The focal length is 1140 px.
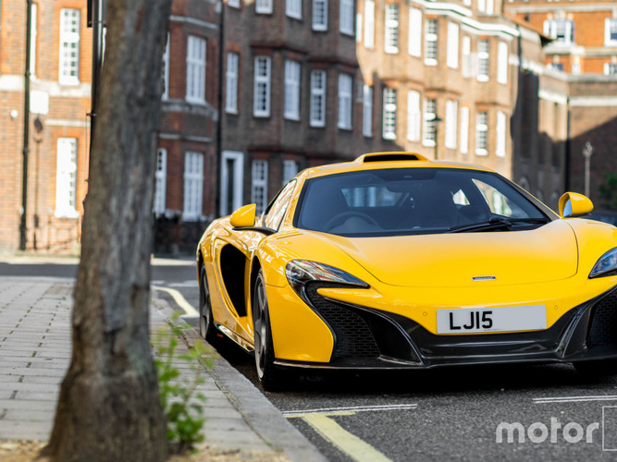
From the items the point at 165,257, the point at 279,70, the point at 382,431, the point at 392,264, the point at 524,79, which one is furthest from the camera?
the point at 524,79

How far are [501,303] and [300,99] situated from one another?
39417mm

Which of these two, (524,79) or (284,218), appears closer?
(284,218)

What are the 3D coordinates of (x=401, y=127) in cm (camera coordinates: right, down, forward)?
(425, -473, 5173)

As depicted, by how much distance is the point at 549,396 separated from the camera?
6315mm

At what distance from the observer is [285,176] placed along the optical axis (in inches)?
1749

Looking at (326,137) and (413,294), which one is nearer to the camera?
(413,294)

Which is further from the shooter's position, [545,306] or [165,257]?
[165,257]

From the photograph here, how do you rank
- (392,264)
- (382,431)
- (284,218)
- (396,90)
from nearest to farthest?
(382,431)
(392,264)
(284,218)
(396,90)

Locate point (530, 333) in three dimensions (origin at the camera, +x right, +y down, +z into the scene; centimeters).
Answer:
(123, 57, 629)

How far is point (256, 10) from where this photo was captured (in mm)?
42997

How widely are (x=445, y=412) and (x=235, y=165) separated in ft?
121

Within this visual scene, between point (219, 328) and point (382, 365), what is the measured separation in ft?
8.64

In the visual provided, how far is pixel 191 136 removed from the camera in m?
38.3

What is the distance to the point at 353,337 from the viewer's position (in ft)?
20.7

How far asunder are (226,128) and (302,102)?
477 cm

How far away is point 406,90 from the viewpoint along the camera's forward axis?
2034 inches

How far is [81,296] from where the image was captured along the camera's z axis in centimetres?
396

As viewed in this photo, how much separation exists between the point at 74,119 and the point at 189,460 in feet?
105

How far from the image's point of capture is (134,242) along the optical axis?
3.93 metres

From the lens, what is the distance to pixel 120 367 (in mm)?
3890

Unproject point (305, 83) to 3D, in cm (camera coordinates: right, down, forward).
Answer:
(-11, -585, 4512)

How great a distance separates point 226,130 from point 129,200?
3801 centimetres
